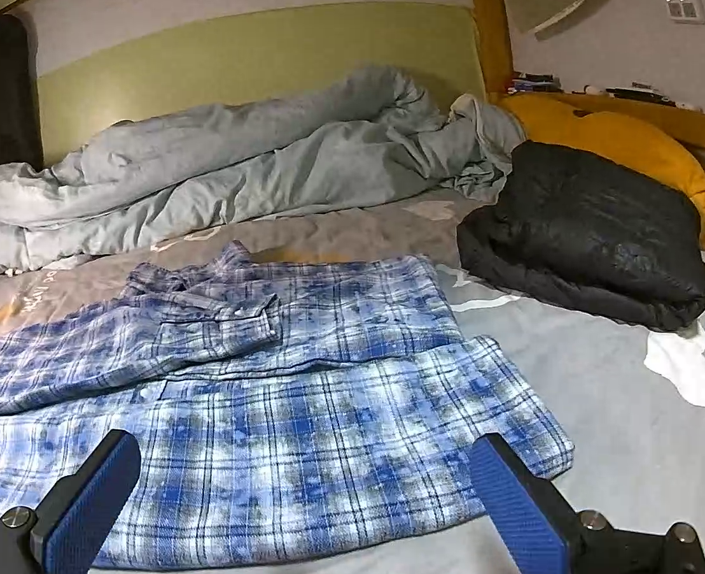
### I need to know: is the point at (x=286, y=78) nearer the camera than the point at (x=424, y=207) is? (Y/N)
N.

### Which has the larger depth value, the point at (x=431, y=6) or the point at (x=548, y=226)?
The point at (x=431, y=6).

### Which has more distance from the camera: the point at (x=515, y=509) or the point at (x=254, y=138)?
The point at (x=254, y=138).

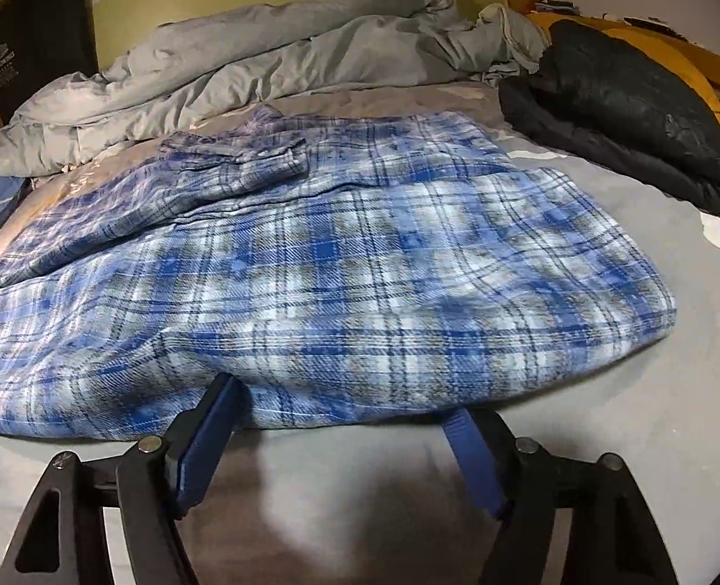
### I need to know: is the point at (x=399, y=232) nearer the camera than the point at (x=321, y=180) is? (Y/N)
Y.

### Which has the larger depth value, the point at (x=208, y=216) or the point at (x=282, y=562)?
The point at (x=208, y=216).

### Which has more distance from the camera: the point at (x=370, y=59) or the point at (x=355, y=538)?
The point at (x=370, y=59).

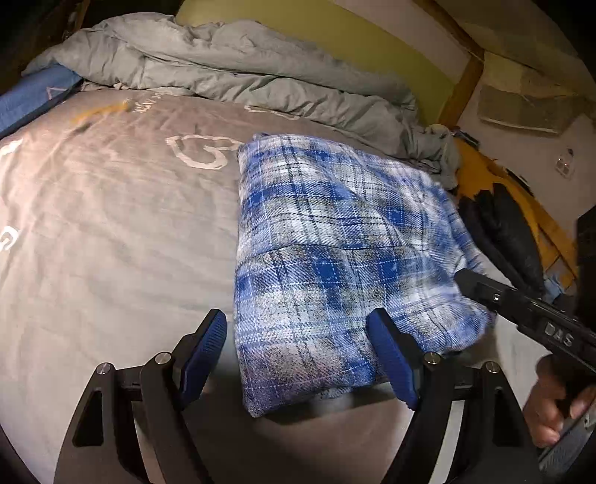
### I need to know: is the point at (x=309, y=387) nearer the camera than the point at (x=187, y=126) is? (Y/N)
Y.

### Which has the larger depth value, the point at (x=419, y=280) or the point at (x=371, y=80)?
The point at (x=371, y=80).

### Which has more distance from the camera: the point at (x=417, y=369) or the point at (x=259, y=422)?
The point at (x=259, y=422).

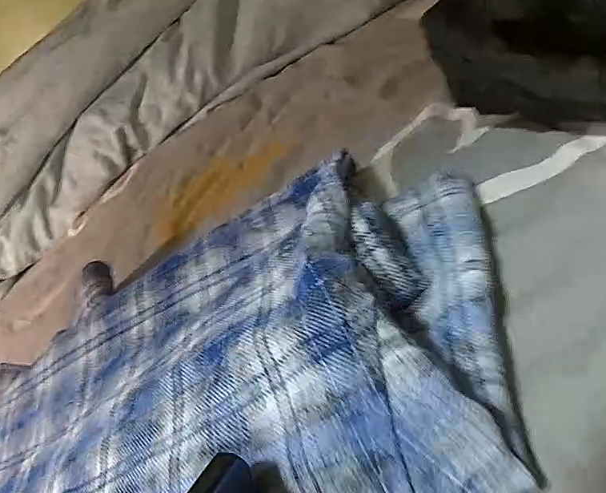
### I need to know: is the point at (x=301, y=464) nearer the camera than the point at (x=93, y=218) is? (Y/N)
Y.

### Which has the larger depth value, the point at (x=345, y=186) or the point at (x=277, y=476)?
The point at (x=345, y=186).

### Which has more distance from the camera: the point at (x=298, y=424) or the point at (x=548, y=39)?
The point at (x=548, y=39).

